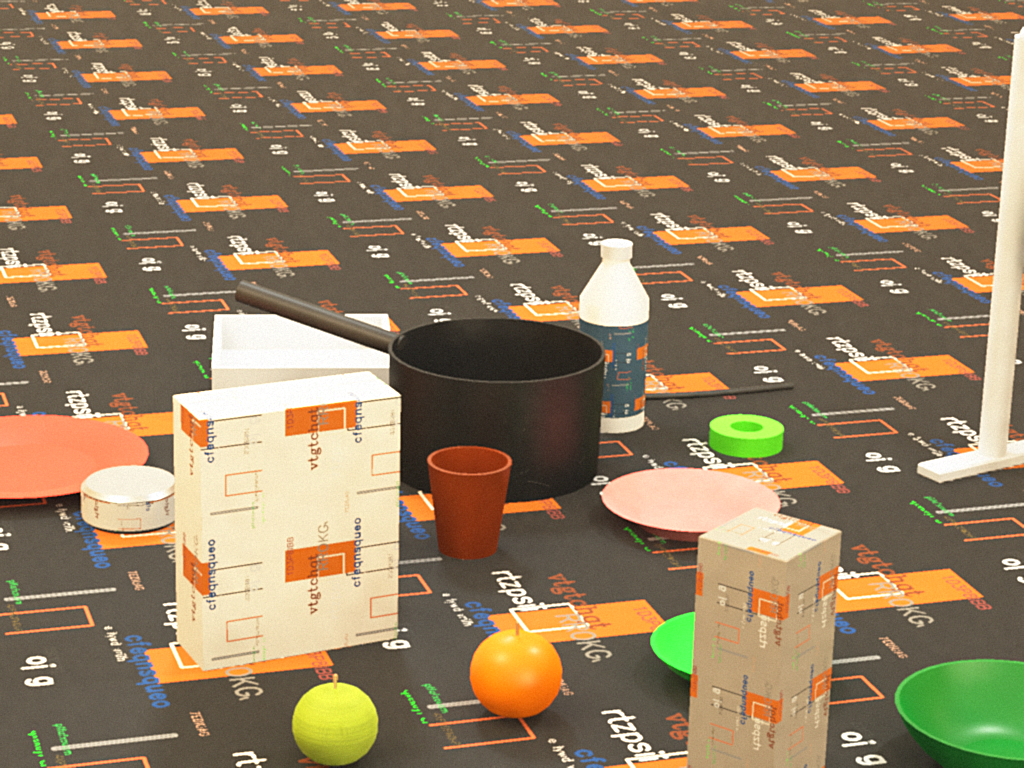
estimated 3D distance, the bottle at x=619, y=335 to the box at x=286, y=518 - 61 centimetres
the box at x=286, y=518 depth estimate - 193 centimetres
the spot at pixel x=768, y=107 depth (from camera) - 396 centimetres
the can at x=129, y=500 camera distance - 219 centimetres
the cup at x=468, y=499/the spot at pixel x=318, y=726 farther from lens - the cup at x=468, y=499
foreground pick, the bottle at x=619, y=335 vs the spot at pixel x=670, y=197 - the bottle at x=619, y=335
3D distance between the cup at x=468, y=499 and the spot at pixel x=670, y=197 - 132 centimetres
